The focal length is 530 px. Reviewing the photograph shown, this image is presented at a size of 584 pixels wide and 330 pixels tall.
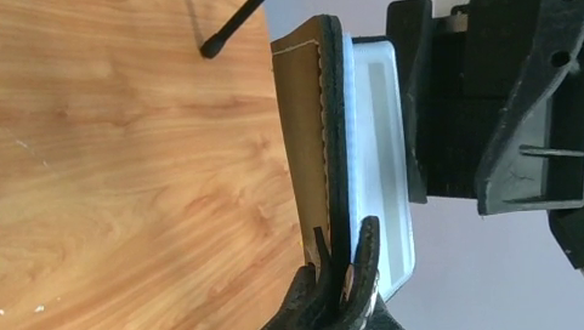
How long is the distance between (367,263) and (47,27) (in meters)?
0.381

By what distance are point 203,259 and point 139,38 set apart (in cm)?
21.2

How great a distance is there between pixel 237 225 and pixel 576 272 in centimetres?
48.5

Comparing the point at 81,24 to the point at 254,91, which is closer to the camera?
the point at 81,24

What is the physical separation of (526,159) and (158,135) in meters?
0.363

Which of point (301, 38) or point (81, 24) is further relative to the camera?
point (81, 24)

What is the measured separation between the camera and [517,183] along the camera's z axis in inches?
7.77

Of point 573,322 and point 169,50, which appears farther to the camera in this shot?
point 573,322

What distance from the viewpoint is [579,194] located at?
0.216 m

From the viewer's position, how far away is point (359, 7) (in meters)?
0.752

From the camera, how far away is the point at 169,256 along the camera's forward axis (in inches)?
18.55

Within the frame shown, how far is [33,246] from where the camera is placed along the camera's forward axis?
13.93 inches

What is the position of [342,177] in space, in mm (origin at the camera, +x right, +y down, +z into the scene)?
(11, 3, 111)

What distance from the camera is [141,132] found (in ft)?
1.559

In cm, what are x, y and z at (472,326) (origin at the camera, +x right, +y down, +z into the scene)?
(27.9, 24.9, 76.7)

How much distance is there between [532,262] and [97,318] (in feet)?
1.943

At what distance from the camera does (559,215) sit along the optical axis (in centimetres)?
32.6

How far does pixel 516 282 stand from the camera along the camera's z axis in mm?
732

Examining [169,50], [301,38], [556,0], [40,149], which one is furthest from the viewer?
[169,50]

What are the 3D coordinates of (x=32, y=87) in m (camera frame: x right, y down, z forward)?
(-0.177, -0.052, 0.384)

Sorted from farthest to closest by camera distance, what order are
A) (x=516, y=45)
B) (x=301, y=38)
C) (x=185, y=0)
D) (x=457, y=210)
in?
(x=457, y=210), (x=185, y=0), (x=516, y=45), (x=301, y=38)

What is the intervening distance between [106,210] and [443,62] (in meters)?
0.281

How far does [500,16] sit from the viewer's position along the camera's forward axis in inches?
9.72
